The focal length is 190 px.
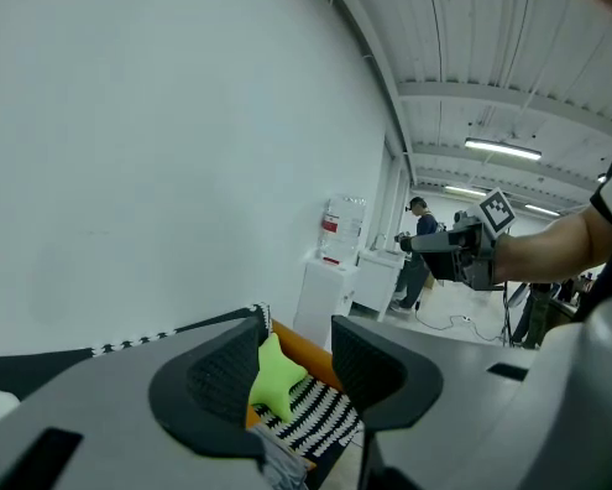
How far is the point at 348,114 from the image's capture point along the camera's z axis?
4.015 feet

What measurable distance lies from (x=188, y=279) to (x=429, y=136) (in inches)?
146.31

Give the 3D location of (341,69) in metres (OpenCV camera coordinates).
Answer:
(0.286, -1.263, 1.017)

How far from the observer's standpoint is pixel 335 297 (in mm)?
1177

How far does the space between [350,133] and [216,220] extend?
1.26m

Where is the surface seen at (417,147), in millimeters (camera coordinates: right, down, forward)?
(2084, -1735, 2911)

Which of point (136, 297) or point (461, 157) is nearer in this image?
point (136, 297)

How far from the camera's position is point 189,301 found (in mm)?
642

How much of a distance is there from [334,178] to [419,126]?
2.35 meters

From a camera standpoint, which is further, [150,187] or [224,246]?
[224,246]

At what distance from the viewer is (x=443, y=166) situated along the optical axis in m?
3.35

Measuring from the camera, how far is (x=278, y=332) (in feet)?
3.11

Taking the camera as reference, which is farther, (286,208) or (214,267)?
(286,208)

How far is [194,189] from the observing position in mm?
549

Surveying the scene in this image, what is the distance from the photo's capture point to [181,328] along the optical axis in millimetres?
622

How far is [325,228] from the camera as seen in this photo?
3.898 feet

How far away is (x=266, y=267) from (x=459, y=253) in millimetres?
828
